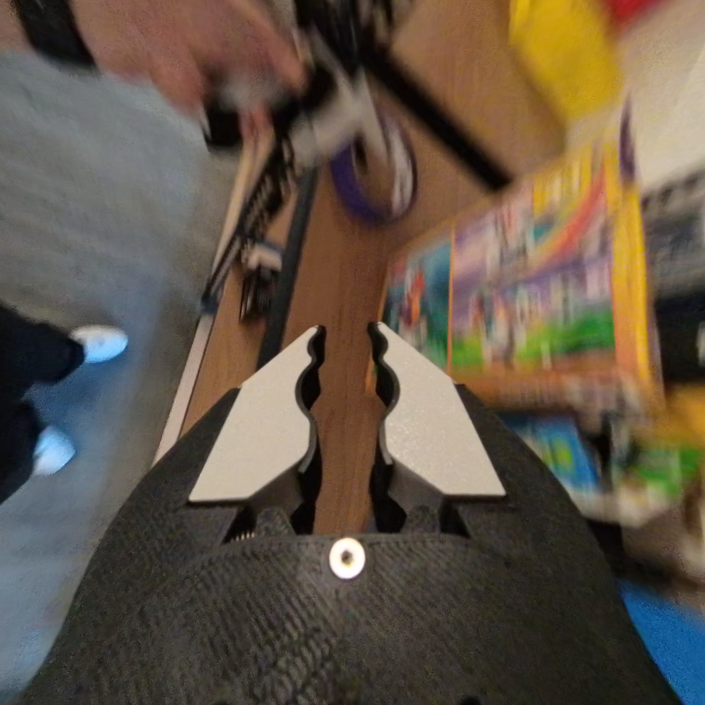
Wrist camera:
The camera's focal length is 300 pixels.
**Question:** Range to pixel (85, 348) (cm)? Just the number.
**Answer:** 94.6

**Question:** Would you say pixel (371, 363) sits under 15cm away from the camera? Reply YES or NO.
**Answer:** NO

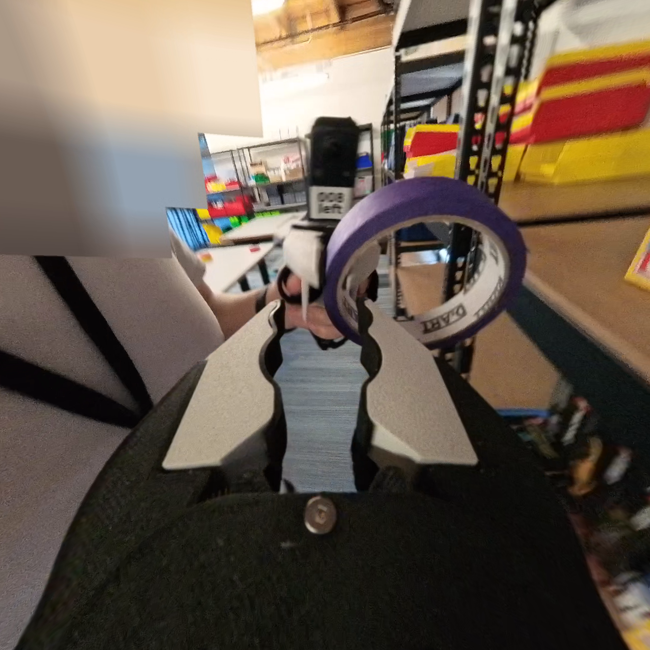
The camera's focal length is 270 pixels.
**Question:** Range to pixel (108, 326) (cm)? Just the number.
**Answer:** 19.7

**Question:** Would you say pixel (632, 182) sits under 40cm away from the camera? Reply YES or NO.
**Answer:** NO

